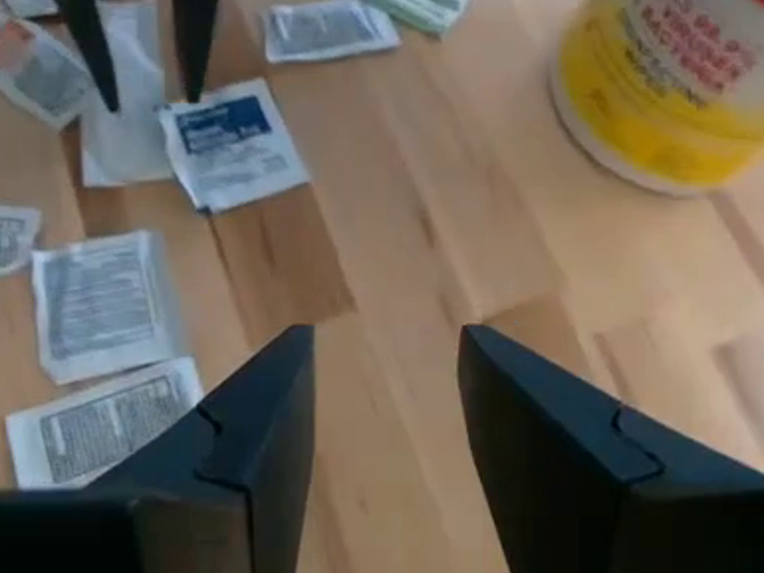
> Check whether the tub located at (739, 28) sits less than 8 centimeters away from the jaw tips. Write 1 for yes and 0 for no.
0
